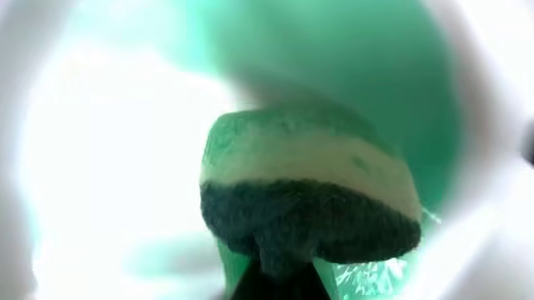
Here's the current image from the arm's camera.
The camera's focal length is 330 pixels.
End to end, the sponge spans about 6.4 cm.
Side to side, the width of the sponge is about 4.2 cm.
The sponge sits 8.4 cm from the camera.
